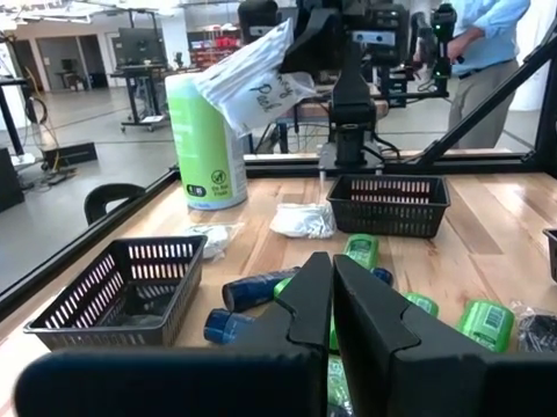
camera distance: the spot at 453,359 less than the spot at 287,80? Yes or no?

yes

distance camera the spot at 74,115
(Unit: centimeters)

501.4 centimeters

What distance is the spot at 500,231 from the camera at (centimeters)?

49.0 centimeters

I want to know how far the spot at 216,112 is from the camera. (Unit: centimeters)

58.2 centimeters

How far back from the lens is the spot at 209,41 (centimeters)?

427.0 centimeters

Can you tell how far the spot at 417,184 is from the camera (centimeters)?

55.7 centimeters

